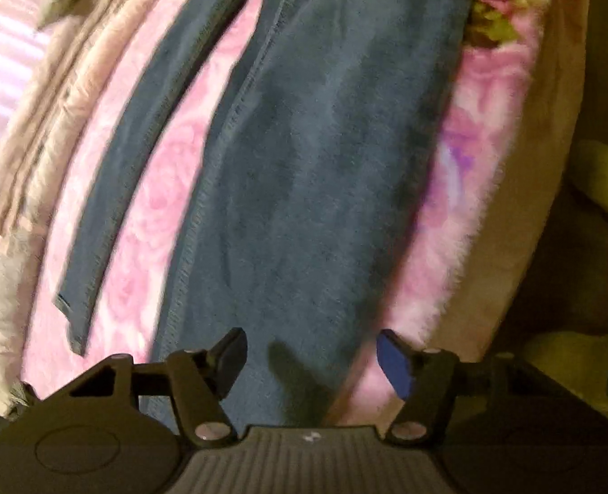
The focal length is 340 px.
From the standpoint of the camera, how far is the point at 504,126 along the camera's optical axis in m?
0.144

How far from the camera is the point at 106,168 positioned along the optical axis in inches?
15.31

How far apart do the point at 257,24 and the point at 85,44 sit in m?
0.534

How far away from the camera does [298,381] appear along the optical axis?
0.172 meters

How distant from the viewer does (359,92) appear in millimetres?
180

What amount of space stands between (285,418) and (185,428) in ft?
0.414

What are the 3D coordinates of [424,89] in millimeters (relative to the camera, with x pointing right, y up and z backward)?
(64, 86, -159)

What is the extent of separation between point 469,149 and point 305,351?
13.7cm

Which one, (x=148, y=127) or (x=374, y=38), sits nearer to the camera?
(x=374, y=38)

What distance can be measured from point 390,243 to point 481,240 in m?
0.049

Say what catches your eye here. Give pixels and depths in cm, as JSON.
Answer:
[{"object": "pink rose-print blanket", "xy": [161, 201], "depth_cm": 29.5}]

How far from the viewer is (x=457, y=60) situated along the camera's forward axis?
0.156m

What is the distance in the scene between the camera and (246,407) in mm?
189

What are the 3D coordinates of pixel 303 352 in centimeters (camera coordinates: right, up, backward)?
(-0.1, -5.6, -17.4)

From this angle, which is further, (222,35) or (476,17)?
(222,35)

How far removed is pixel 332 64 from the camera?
19.5 cm

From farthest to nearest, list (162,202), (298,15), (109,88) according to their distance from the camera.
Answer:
1. (109,88)
2. (162,202)
3. (298,15)

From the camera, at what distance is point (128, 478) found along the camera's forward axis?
0.044 m
